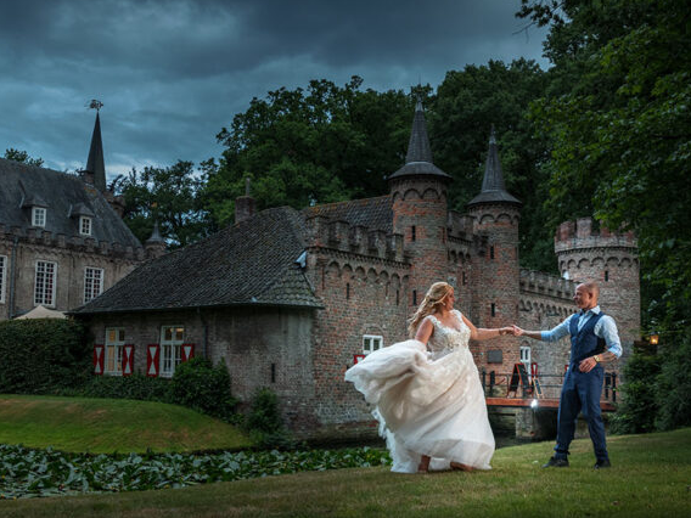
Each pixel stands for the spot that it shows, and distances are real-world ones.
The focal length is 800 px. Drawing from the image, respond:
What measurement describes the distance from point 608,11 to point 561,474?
16.7 m

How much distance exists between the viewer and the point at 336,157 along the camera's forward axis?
1753 inches

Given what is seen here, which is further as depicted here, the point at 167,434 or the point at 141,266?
the point at 141,266

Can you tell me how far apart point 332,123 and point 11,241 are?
60.6 ft

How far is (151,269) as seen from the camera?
30.9 metres

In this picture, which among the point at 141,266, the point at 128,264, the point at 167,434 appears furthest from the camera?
the point at 128,264

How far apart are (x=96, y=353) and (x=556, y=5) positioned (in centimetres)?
2071

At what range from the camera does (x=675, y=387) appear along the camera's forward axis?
21585 millimetres

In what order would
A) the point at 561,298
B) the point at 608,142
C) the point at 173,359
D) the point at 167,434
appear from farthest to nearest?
the point at 561,298 > the point at 173,359 > the point at 167,434 > the point at 608,142

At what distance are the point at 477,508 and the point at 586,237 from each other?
117ft

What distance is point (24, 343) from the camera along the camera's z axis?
1096 inches

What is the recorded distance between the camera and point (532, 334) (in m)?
9.34

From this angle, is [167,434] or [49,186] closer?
[167,434]

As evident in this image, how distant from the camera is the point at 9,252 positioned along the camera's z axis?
41683 millimetres

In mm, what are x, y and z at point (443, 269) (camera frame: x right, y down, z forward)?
(3631, 401, 30297)

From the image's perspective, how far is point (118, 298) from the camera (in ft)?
95.2

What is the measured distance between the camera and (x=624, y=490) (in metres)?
6.54

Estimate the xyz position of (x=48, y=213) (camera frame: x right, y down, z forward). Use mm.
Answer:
(-17012, -2612, 44711)

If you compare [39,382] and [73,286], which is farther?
[73,286]

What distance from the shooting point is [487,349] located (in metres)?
33.5

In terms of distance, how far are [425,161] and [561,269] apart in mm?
13950

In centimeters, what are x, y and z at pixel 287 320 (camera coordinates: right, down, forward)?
(-182, 192, 2484)

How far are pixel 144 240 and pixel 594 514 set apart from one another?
5362cm
